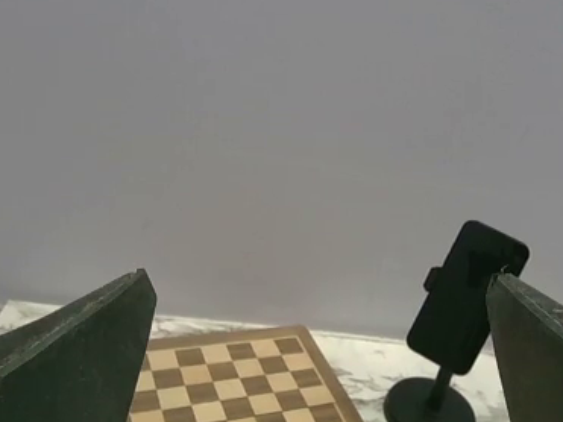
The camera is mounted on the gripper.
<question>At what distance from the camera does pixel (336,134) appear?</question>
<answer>About 70.1 centimetres.</answer>
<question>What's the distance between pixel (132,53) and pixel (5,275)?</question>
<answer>About 33.1 centimetres.</answer>
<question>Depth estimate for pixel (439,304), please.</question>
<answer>About 58.1 centimetres.</answer>
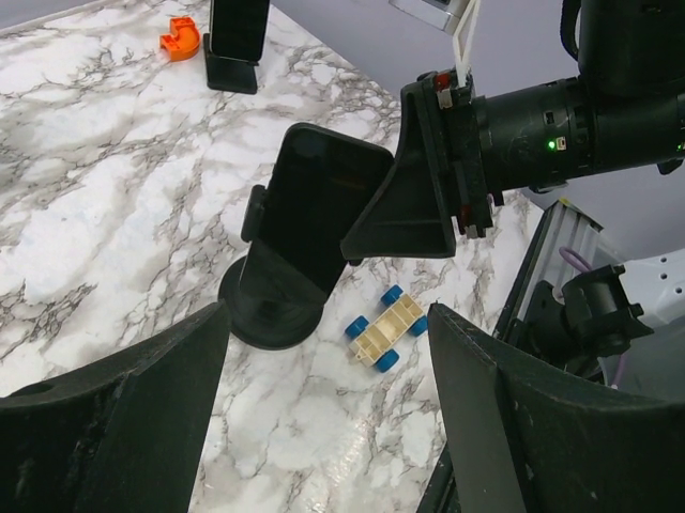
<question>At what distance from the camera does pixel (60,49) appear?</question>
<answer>About 52.2 centimetres.</answer>
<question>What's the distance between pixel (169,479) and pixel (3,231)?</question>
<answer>About 41.3 centimetres.</answer>
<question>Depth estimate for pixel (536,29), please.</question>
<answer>About 58.8 centimetres.</answer>
